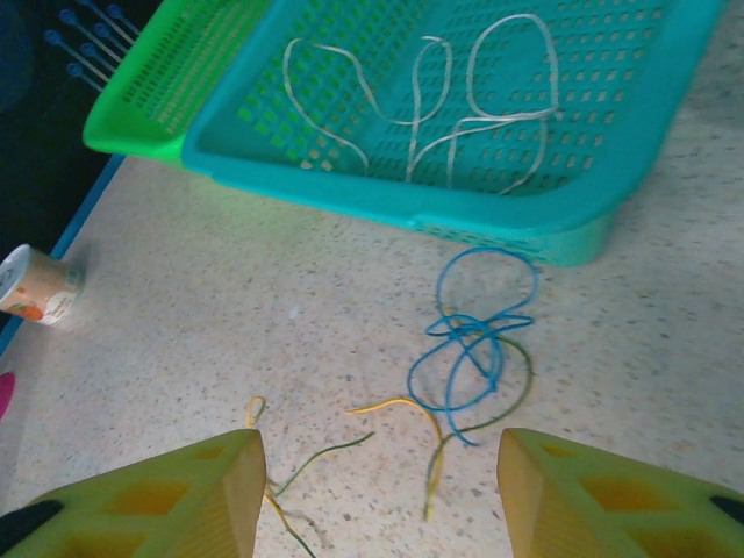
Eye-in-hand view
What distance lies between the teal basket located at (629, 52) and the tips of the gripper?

0.276 m.

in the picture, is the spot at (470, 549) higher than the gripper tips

No.

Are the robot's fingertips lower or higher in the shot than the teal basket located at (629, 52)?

Lower.

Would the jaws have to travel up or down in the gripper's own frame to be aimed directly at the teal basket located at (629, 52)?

Up.

